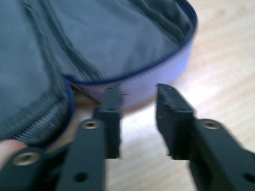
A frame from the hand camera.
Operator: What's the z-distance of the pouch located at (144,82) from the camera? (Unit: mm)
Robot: 147 millimeters.
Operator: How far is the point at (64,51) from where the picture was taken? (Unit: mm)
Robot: 179 millimeters.
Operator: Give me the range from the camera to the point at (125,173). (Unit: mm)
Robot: 127 millimeters.
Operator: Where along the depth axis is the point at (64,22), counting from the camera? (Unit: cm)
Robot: 19.4 centimeters.
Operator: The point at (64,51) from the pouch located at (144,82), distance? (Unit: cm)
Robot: 9.4 centimeters.
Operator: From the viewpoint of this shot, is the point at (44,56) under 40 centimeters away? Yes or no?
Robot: Yes.
